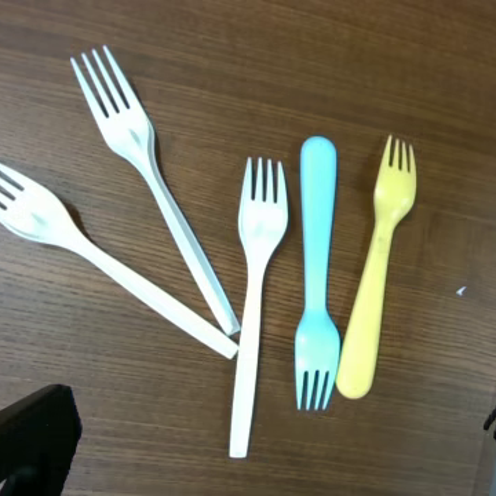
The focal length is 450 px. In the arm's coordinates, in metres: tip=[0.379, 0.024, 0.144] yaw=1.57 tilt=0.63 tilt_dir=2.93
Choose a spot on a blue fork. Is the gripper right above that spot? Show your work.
Blue fork: at (316, 342)
Going straight down, the gripper lands at: (246, 355)
Error right in the image: about 0.038 m
Error up in the image: about 0.007 m
Image right, in the arm's axes = (cos(yaw), sin(yaw)) = (cos(1.57), sin(1.57)) = (0.001, 1.000)
Image up, in the arm's axes = (-sin(yaw), cos(yaw)) = (-1.000, 0.001)
Move = error right * image right + error up * image up = 0.038 * (0.001, 1.000) + 0.007 * (-1.000, 0.001) = (-0.007, 0.038) m
Target = tip + move = (0.379, 0.024) + (-0.007, 0.038) = (0.372, 0.062) m
Length of the move = sqrt((-0.007)^2 + 0.038^2) = 0.039 m
Lined up (within 0.02 m)? 0.039 >= 0.02, so no
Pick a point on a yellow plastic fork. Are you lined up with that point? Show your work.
Yellow plastic fork: at (396, 179)
Going straight down, the gripper lands at: (246, 355)
Error right in the image: about 0.086 m
Error up in the image: about 0.102 m
Image right, in the arm's axes = (cos(yaw), sin(yaw)) = (cos(1.57), sin(1.57)) = (0.001, 1.000)
Image up, in the arm's axes = (-sin(yaw), cos(yaw)) = (-1.000, 0.001)
Move = error right * image right + error up * image up = 0.086 * (0.001, 1.000) + 0.102 * (-1.000, 0.001) = (-0.102, 0.086) m
Target = tip + move = (0.379, 0.024) + (-0.102, 0.086) = (0.277, 0.110) m
Length of the move = sqrt((-0.102)^2 + 0.086^2) = 0.133 m
Lined up (within 0.02 m)? 0.133 >= 0.02, so no
